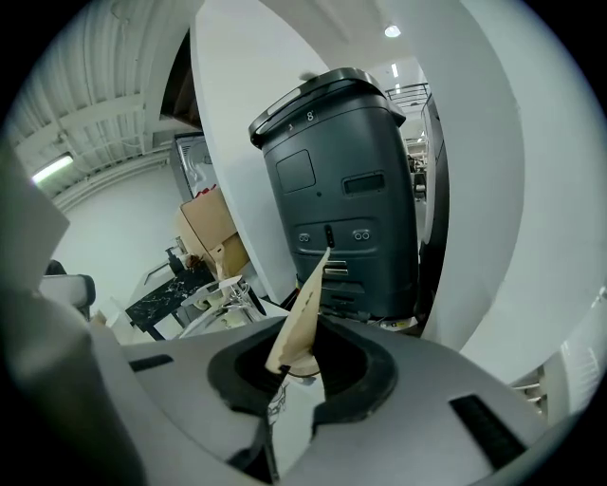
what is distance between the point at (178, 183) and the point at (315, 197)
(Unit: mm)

About 1725mm, straight-line.

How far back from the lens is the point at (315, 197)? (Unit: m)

Around 0.473m.

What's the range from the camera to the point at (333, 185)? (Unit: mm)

Maybe 424mm.

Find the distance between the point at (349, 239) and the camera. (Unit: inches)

It's roughly 18.8in from the lens.

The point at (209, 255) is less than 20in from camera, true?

No

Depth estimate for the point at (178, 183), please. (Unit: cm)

122.3cm.

